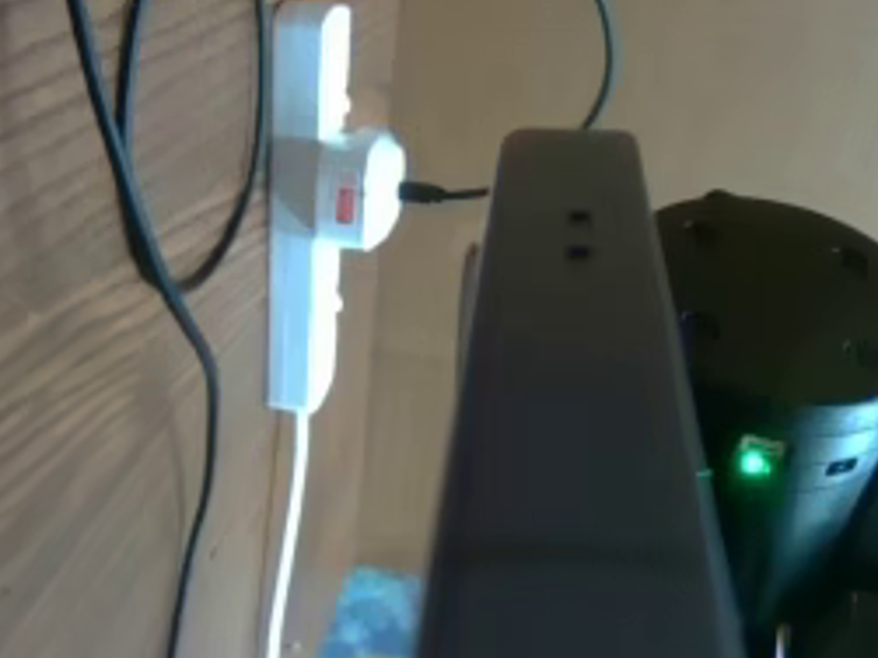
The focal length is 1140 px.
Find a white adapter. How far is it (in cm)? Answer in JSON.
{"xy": [341, 169], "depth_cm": 53.3}
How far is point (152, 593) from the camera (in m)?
0.454
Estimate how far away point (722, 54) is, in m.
0.846
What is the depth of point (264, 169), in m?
0.532
